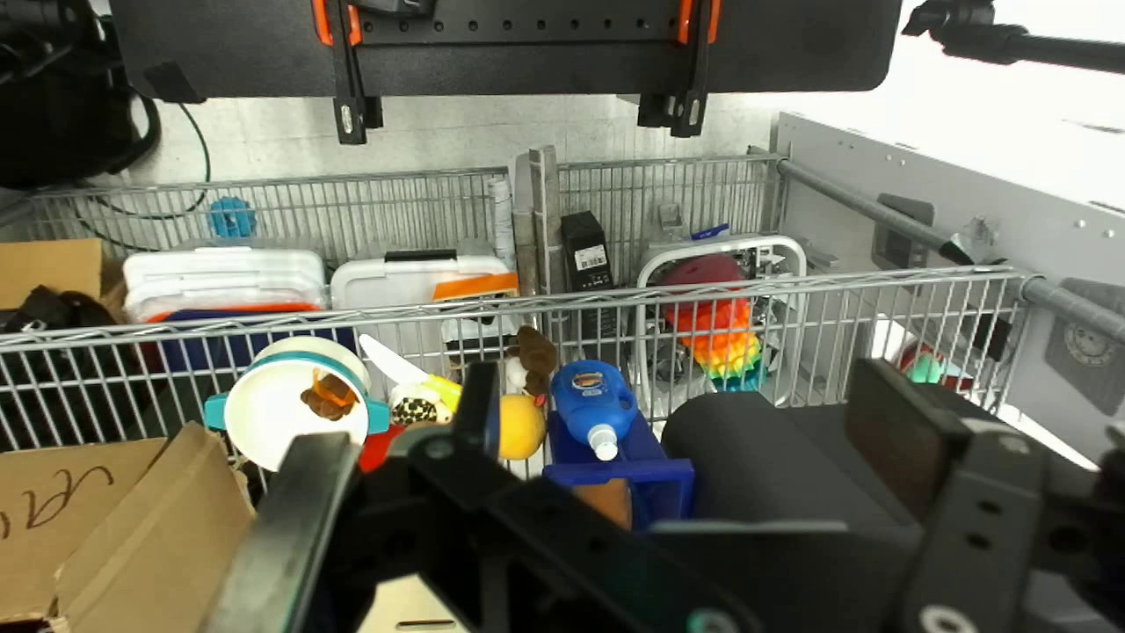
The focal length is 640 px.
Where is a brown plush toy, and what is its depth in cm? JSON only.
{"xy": [533, 361], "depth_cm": 62.2}
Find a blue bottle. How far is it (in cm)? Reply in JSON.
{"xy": [595, 403], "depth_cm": 59.6}
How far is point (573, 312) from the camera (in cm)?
68.2
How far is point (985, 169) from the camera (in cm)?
75.1
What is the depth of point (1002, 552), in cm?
8.2
